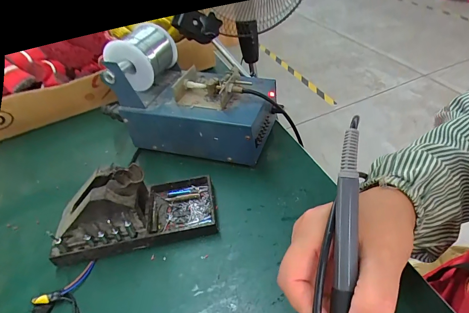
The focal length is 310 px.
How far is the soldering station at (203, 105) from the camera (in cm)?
41.6
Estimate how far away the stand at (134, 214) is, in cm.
32.4
